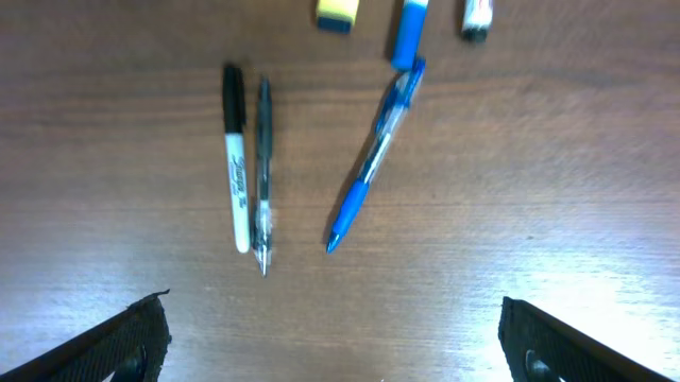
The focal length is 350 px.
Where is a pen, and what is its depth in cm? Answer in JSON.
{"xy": [397, 101], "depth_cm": 22.6}
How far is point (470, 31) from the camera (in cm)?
21.3
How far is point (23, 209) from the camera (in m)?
0.290
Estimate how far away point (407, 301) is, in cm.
24.8
